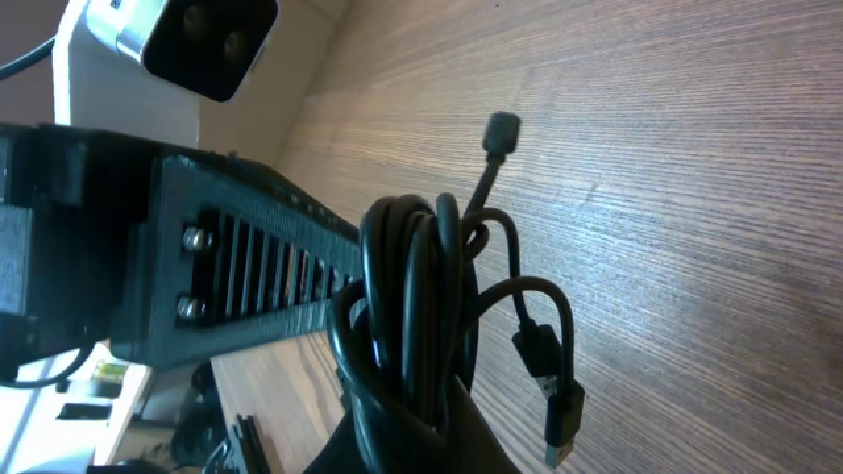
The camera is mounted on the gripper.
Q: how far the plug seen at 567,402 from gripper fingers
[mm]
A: Right now, the plug seen at 567,402 is 69mm from the gripper tips.
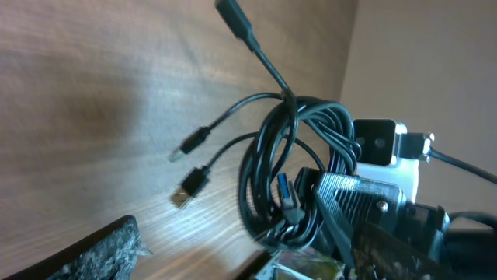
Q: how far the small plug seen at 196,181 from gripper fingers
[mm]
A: Right now, the small plug seen at 196,181 is 79mm from the gripper tips.
